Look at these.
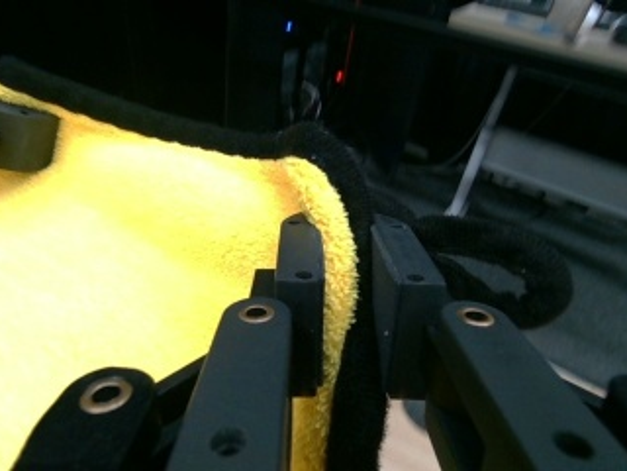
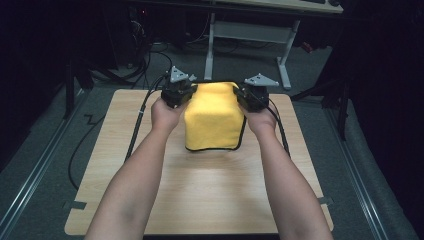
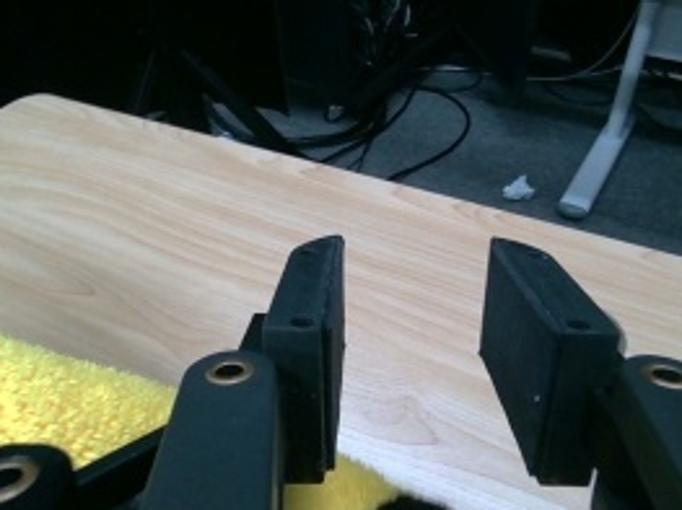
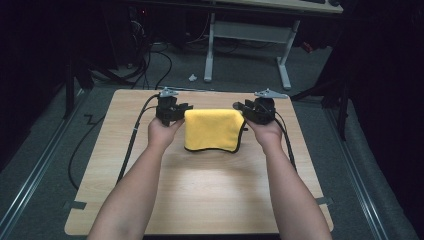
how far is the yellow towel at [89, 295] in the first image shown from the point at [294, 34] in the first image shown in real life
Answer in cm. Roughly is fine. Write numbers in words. One hundred sixty-three centimetres
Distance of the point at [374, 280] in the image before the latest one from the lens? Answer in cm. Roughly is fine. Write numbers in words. Thirty-four centimetres
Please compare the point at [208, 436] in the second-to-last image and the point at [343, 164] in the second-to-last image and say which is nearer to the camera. The point at [208, 436] in the second-to-last image
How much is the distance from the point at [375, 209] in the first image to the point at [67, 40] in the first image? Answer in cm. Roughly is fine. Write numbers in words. One hundred thirty-one centimetres
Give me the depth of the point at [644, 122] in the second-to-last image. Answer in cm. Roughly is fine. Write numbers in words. One hundred fifty-three centimetres
